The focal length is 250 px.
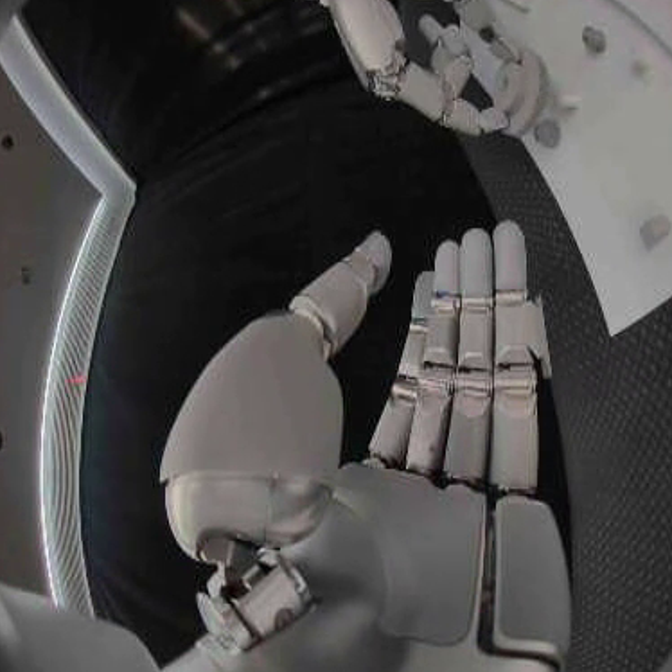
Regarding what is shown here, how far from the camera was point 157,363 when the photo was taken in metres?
0.854

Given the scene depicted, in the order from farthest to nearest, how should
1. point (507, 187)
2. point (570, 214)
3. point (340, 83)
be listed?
point (340, 83) > point (507, 187) > point (570, 214)

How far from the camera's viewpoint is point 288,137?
1160 mm

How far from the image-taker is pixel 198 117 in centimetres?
129.2

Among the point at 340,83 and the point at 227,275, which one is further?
the point at 340,83

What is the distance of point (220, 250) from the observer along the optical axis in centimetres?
97.2

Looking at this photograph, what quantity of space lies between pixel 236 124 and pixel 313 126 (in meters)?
0.691

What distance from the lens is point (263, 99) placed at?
1294mm

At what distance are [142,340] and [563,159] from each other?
1.340 m

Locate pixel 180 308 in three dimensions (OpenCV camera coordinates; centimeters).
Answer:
(-64.9, -8.7, 91.8)

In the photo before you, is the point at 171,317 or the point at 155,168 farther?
the point at 155,168

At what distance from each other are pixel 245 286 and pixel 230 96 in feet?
3.983

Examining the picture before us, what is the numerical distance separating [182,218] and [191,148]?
2.241ft

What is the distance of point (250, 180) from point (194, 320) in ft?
2.050

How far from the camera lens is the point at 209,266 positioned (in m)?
0.954

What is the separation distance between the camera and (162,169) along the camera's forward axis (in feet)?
4.976

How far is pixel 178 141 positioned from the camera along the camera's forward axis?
1382mm

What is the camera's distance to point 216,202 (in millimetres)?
1121

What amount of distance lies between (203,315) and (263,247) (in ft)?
1.012

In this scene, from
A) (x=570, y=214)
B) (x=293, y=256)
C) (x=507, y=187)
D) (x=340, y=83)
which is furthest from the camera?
(x=340, y=83)

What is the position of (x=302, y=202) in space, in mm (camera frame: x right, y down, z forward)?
(-139, -432, 940)

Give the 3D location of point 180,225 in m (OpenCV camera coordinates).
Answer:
(-0.855, -0.469, 1.150)

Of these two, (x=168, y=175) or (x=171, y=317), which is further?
(x=168, y=175)
